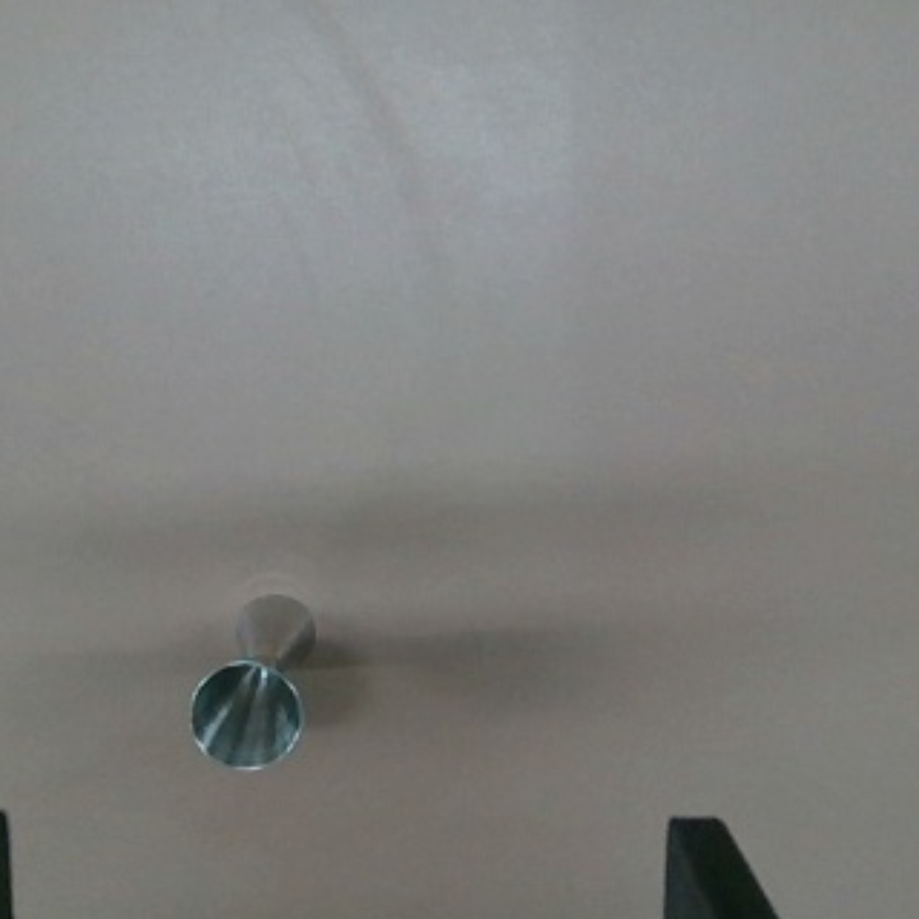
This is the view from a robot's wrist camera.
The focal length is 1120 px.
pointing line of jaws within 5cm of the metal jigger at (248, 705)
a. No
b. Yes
a
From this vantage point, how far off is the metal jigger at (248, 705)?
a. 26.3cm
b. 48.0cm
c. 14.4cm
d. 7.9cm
b
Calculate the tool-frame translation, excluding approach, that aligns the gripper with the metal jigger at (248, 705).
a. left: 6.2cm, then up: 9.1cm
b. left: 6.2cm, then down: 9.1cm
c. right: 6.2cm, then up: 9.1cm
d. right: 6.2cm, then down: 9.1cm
b
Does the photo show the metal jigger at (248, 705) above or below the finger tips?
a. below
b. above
b
